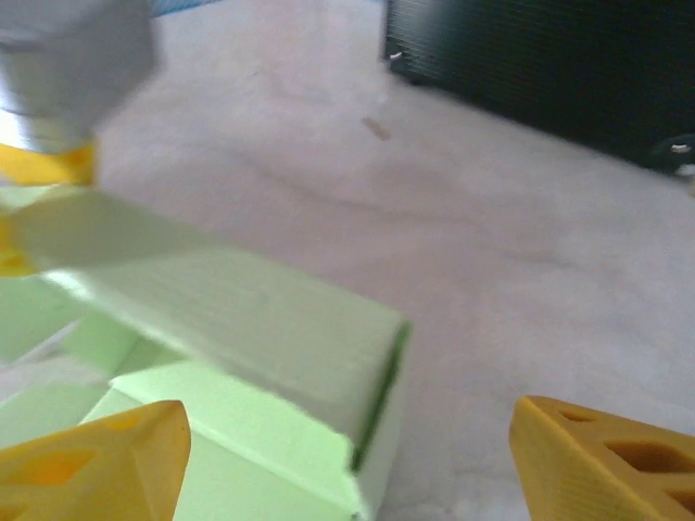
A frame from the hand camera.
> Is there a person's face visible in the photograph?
No, there is no face visible in the photograph.
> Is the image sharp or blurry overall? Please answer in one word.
Blurry
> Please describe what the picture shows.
The picture shows an open pale green cardboard box on a light, marbled surface, with yellow-orange gripper fingers at the lower edges, a grey and yellow object at the upper left and a black panel-like object at the upper right.
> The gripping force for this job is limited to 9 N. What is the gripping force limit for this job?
9 N
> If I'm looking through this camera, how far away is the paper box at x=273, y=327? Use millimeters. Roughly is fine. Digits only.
116
